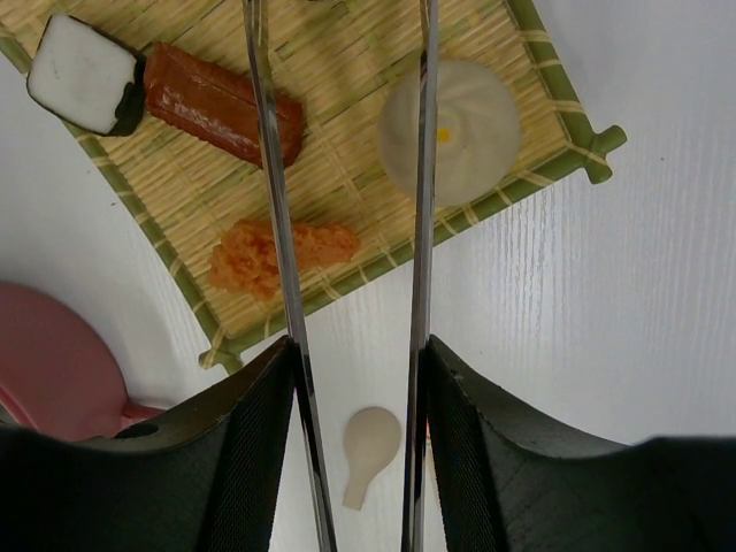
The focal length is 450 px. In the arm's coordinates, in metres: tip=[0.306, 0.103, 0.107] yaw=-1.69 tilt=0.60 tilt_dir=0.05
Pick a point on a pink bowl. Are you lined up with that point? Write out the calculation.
Pink bowl: at (62, 385)
Where the gripper would land if it went straight down: (376, 274)
Offset right in the picture ≈ -0.163 m
Offset up in the picture ≈ -0.061 m
Picture right, in the arm's axes = (cos(yaw), sin(yaw)) = (cos(-1.69), sin(-1.69)) = (-0.119, -0.993)
Picture up, in the arm's axes = (-sin(yaw), cos(yaw)) = (0.993, -0.119)
Move = offset right × picture right + offset up × picture up = -0.163 × (-0.119, -0.993) + (-0.061) × (0.993, -0.119) = (-0.041, 0.169) m
Target = tip + move = (0.306, 0.103) + (-0.041, 0.169) = (0.265, 0.272) m
Distance to move = √((-0.041)² + 0.169²) = 0.174 m
Lined up (within 0.02 m)? 0.174 ≥ 0.02, so no
